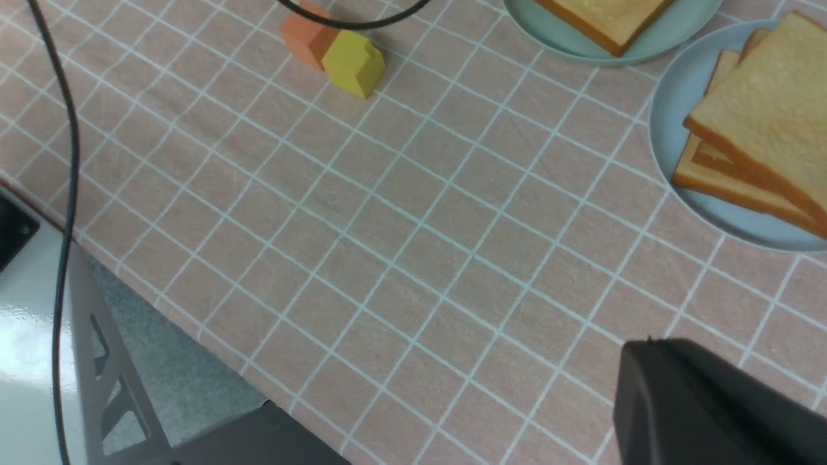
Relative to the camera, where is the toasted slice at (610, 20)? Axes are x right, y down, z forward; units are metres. (0.154, -0.173, 0.465)
